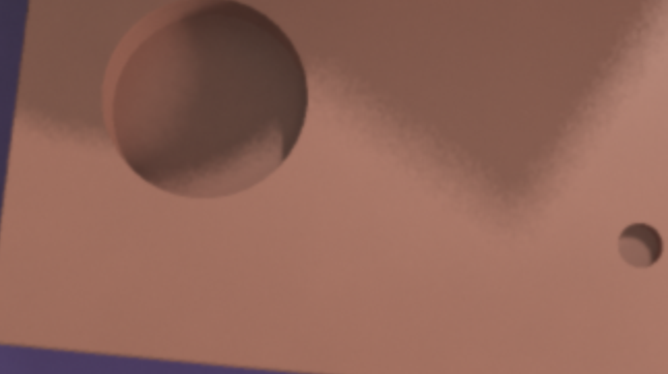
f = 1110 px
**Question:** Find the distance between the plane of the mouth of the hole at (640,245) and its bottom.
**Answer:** roughly 0.004 meters

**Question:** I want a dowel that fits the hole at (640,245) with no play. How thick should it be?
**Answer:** roughly 0.009 meters

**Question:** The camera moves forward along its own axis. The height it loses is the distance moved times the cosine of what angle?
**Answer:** roughly 8°

